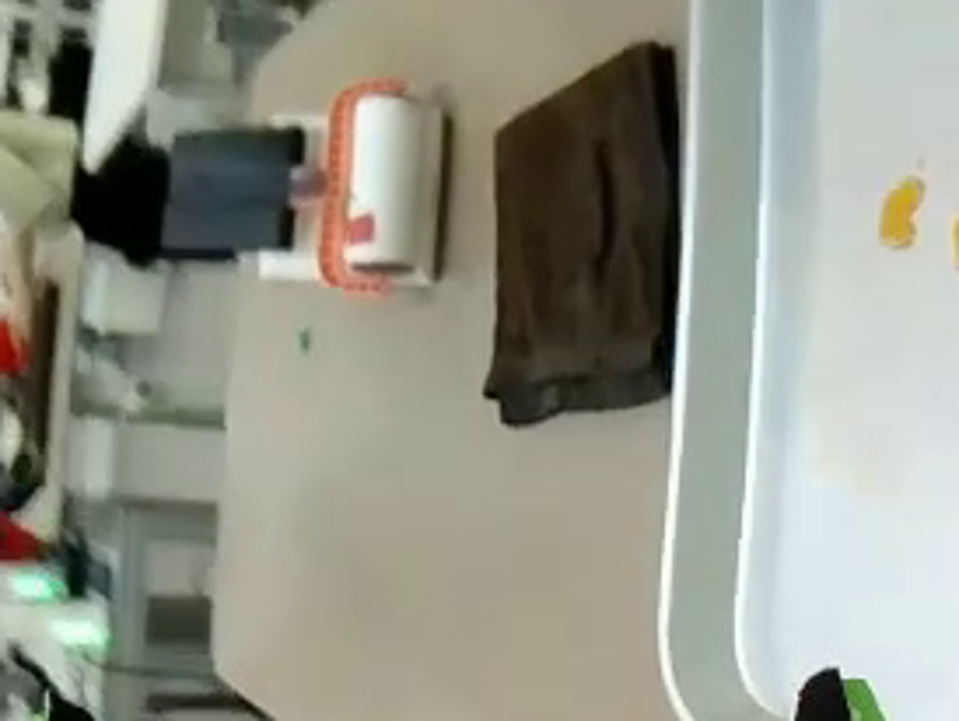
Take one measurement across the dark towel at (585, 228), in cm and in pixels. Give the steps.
Actual span ≈ 16.6 cm
Opposite edges: (577, 410), (592, 71)
Apparent span = √((592 − 577)² + (410 − 71)²) = 339 px
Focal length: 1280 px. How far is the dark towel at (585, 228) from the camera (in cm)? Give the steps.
Distance from the camera = focal length × actual span / apparent span = 1280 × 16.6 / 339 = 62.7 cm
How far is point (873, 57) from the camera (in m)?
0.435
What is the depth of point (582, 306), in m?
0.598
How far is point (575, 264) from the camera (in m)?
0.607
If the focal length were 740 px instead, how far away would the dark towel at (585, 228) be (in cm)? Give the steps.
Distance from the camera = focal length × actual span / apparent span = 740 × 16.6 / 339 = 36.2 cm
